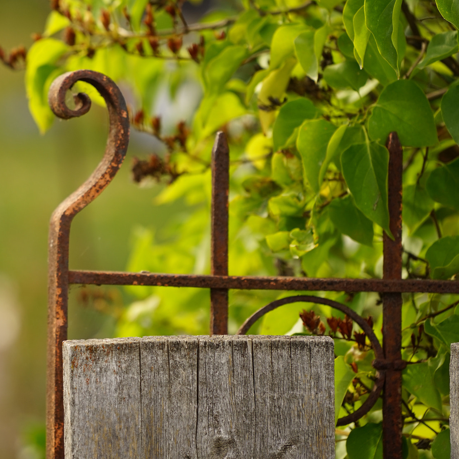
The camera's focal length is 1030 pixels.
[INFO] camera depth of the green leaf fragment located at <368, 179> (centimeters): 88
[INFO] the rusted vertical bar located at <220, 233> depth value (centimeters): 91
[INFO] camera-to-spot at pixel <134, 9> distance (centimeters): 107
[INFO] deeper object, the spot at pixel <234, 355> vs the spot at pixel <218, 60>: spot at pixel <218, 60>
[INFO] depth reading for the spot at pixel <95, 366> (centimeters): 81
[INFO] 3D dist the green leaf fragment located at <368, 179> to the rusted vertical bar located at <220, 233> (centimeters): 14
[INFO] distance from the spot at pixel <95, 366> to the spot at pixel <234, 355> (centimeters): 11
